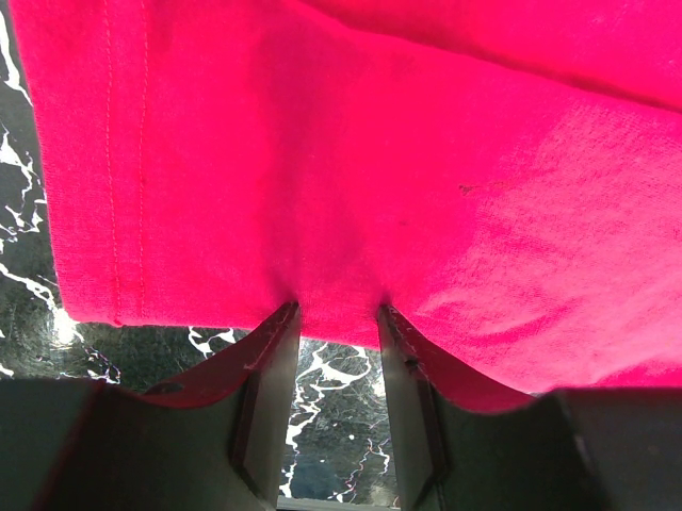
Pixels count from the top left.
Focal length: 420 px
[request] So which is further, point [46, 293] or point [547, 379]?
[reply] point [547, 379]
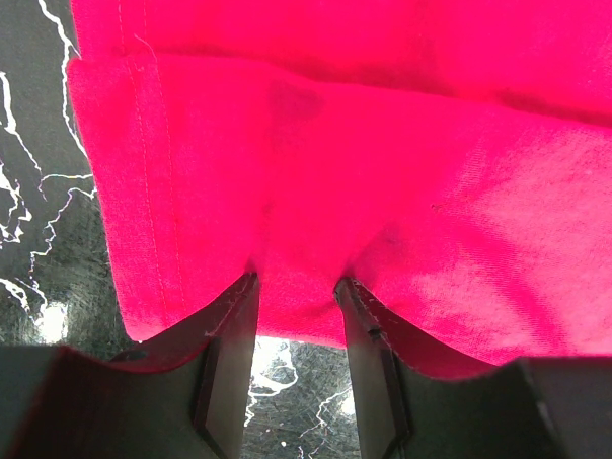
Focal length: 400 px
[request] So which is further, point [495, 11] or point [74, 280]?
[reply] point [74, 280]
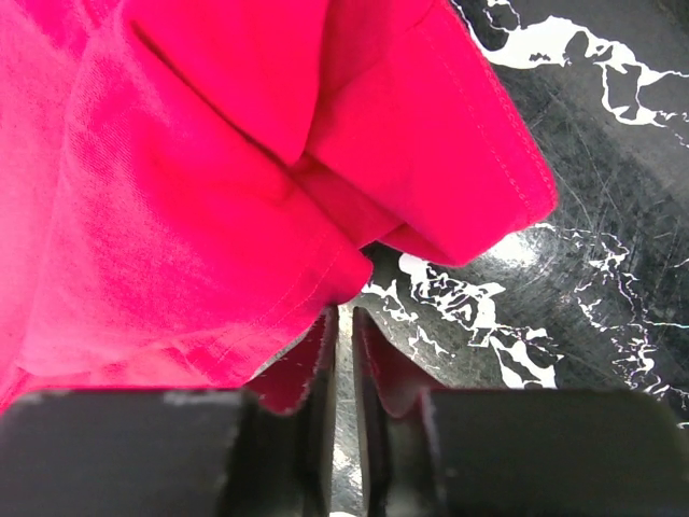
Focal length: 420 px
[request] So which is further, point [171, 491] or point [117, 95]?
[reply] point [117, 95]
